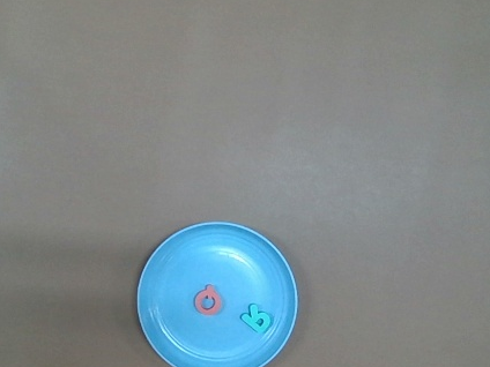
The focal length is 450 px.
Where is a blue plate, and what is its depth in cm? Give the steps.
Pixel: (169, 339)
Opposite edges: (136, 301), (297, 301)
Size in pixels = 297 - 136 = 161 px
Actual size ≈ 19.8 cm
Depth = focal length · actual size / size in pixels = 450 · 19.8 / 161 = 55.3 cm
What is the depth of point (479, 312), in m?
0.57
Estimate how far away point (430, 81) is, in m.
0.55
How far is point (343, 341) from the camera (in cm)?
57.3
